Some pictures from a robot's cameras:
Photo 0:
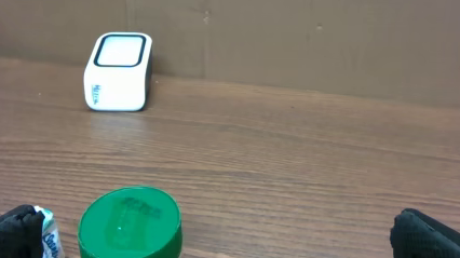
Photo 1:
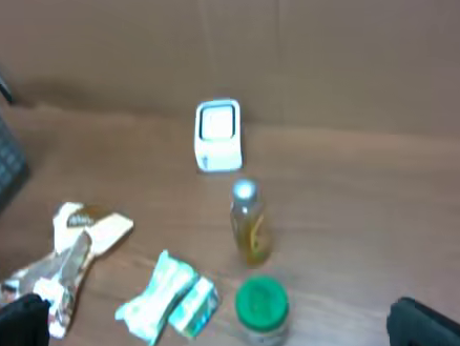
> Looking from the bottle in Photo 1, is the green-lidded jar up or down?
Down.
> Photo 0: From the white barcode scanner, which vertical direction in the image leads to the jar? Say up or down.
Down.
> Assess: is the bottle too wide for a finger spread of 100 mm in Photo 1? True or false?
False.
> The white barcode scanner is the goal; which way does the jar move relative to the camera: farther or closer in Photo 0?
Farther.
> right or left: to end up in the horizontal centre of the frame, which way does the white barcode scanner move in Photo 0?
Right.
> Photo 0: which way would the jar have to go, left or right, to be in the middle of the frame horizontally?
Right.
